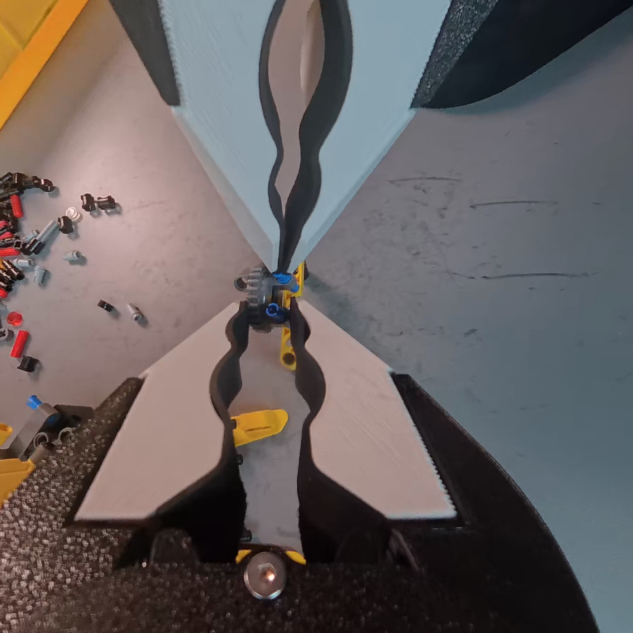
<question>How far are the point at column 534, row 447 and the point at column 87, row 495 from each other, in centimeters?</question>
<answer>16.3 centimetres</answer>
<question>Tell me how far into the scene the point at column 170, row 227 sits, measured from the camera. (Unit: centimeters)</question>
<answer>20.6 centimetres</answer>
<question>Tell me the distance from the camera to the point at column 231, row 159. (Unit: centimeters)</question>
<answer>9.5 centimetres</answer>
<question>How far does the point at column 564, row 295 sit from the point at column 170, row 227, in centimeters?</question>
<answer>19.9 centimetres</answer>
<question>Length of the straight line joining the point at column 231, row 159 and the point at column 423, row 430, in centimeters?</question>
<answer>8.1 centimetres</answer>
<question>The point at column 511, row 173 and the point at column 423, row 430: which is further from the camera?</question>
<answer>the point at column 511, row 173</answer>
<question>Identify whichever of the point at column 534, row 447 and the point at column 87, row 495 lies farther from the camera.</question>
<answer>the point at column 534, row 447</answer>
